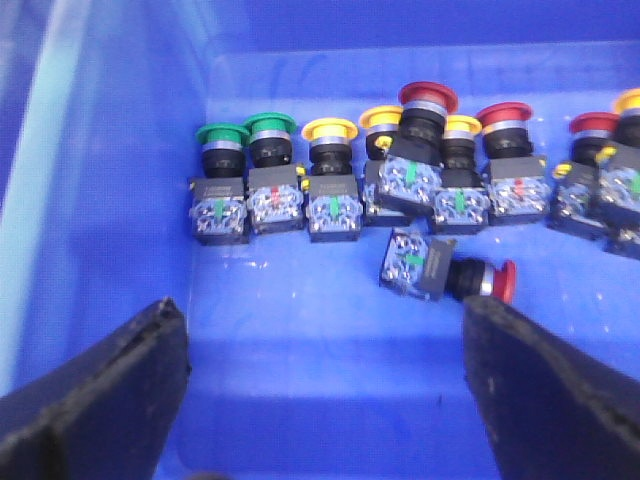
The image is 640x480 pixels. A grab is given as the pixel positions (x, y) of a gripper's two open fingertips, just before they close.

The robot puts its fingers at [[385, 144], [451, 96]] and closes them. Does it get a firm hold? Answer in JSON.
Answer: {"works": false, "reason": "finger_hits_object"}

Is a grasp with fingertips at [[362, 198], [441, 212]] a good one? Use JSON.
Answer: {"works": true}

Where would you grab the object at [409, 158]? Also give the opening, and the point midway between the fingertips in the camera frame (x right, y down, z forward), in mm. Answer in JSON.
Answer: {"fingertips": [[393, 92], [453, 191]], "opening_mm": 78, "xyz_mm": [65, -50, 314]}

